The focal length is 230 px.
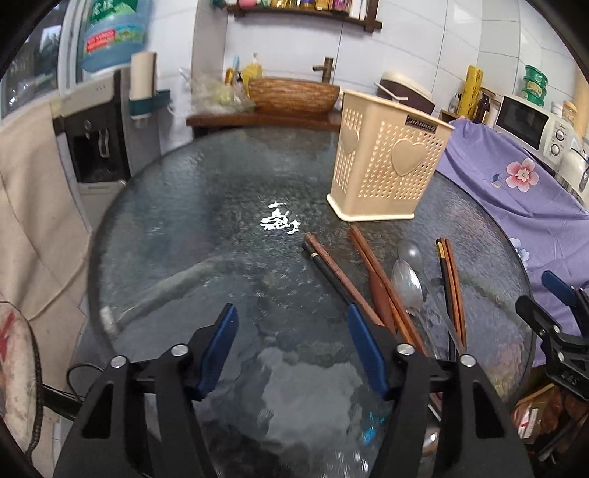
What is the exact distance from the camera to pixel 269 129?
22.85 inches

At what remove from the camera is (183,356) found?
6.9cm

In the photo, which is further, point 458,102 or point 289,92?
point 458,102

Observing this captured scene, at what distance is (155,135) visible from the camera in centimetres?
73.3

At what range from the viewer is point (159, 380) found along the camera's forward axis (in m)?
0.055

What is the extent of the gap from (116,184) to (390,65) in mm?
1425

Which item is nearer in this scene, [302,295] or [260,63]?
[302,295]

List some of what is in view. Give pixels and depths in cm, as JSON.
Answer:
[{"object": "chopsticks", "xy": [339, 272], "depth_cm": 20.6}, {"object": "woven bowl", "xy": [293, 94], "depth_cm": 67.5}]

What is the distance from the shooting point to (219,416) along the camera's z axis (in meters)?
0.115

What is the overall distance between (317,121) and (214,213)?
63.7 cm

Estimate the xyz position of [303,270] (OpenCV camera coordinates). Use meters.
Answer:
(0.009, 0.023, 0.220)

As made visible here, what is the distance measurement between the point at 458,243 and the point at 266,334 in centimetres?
31.9

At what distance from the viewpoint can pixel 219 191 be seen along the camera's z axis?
12.23 inches

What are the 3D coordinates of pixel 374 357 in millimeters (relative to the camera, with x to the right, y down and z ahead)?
(31, 43, 77)

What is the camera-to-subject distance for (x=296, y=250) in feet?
0.787

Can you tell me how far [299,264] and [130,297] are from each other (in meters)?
0.172

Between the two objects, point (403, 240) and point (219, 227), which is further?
point (403, 240)

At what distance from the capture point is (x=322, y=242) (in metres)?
0.253
